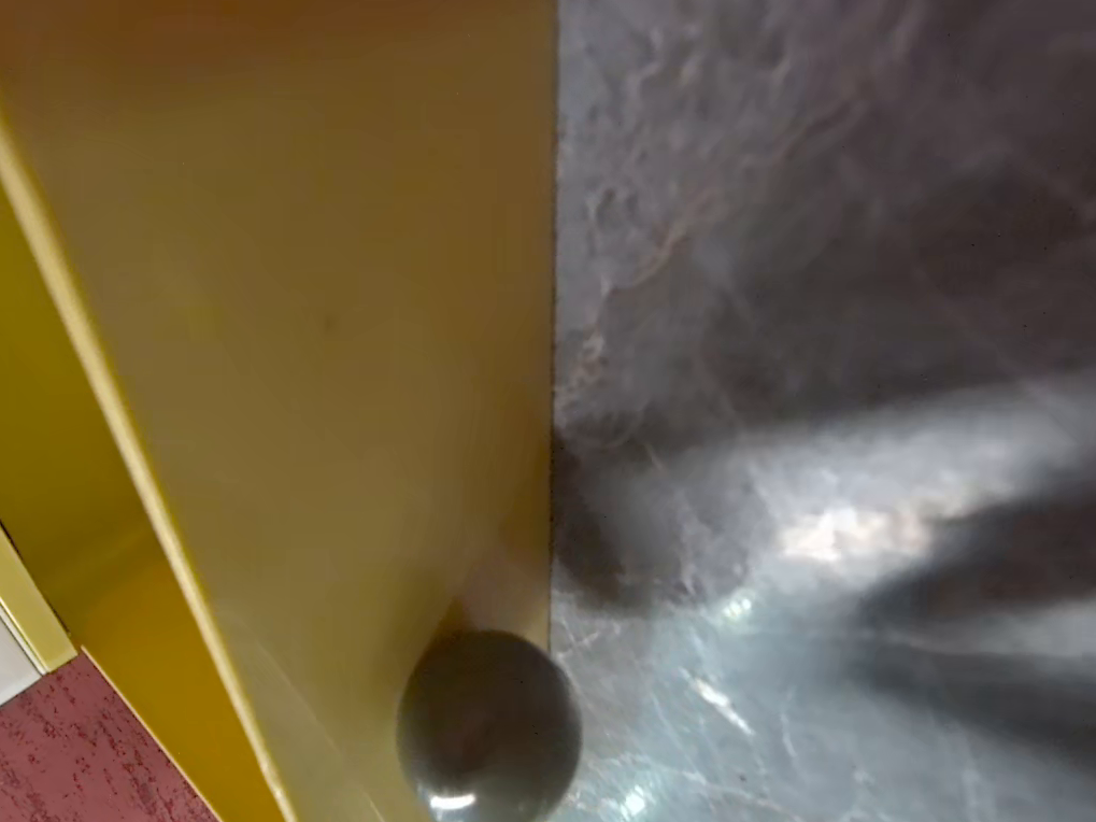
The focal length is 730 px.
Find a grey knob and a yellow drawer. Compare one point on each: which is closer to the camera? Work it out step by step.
Grey knob: pixel (486, 712), depth ≈ 10.2 cm
Yellow drawer: pixel (156, 116), depth ≈ 5.4 cm
Depths: 5.4 < 10.2
Closer to the camera: yellow drawer
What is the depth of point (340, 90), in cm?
6.4
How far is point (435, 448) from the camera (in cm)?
9.3
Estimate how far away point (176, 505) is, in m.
0.068
